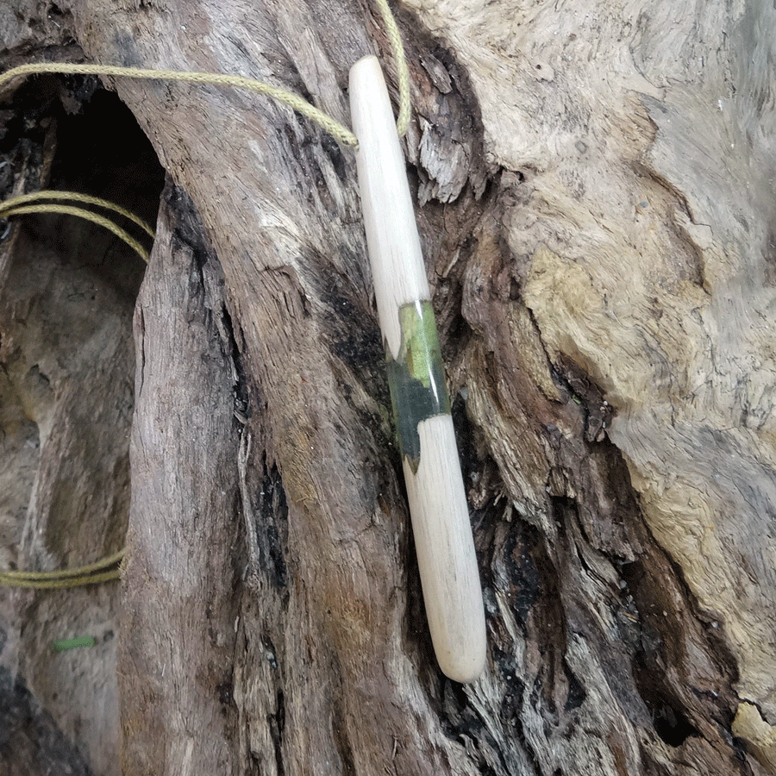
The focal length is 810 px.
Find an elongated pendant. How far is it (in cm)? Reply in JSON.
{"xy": [419, 384], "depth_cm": 11.4}
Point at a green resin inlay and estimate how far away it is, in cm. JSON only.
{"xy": [416, 377], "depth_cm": 11.4}
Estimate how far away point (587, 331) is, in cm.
11.1
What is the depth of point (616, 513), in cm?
10.9
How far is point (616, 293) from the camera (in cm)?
11.3
